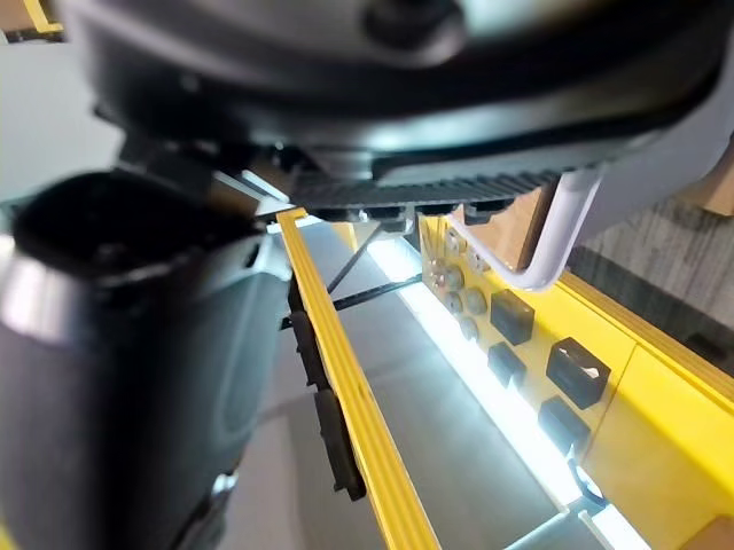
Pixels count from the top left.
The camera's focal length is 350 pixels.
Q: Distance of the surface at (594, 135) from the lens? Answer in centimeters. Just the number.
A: 5.0
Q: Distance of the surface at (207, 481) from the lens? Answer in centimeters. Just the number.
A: 6.1
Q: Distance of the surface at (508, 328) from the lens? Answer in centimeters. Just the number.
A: 97.7
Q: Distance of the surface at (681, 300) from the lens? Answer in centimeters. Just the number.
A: 77.8
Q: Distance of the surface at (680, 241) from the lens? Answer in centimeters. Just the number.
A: 75.4
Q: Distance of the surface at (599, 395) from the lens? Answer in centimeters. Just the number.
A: 76.2
